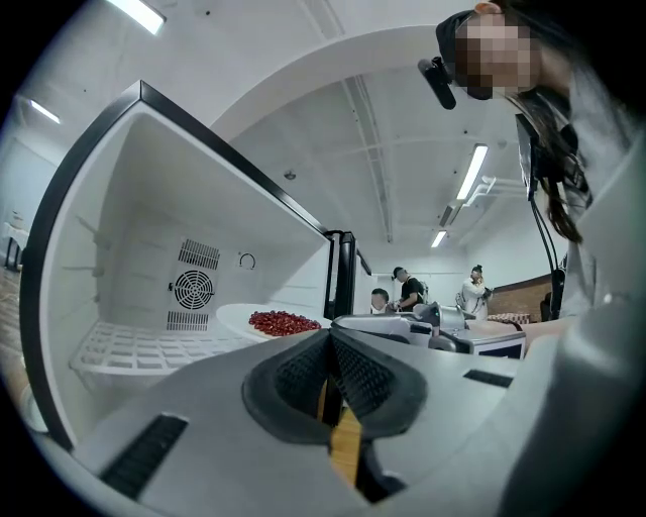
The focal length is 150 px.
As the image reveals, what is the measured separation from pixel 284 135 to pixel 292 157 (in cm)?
44.6

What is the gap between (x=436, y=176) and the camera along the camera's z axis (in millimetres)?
2420

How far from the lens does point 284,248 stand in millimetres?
366

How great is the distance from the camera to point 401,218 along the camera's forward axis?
158.03 inches

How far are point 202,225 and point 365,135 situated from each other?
2.60 meters

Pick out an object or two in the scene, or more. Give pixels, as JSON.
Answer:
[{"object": "shelf", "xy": [131, 347]}, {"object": "plate", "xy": [234, 317]}]

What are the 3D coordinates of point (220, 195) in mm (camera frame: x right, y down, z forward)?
(-142, -85, 176)

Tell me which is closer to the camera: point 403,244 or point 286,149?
point 286,149

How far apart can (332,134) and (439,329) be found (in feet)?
9.21

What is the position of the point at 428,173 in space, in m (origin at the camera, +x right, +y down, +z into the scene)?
(2.031, -1.646, 2.413)

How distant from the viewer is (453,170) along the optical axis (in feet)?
7.08

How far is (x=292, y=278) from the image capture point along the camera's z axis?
1.154 feet

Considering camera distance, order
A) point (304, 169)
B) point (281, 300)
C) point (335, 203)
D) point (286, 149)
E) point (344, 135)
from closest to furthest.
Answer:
point (281, 300) → point (344, 135) → point (286, 149) → point (304, 169) → point (335, 203)

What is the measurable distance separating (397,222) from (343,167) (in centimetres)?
248.4

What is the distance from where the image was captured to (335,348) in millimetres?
100

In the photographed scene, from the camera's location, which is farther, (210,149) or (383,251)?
(383,251)

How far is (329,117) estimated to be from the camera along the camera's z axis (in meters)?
1.78

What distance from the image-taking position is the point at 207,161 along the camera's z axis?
0.12 meters
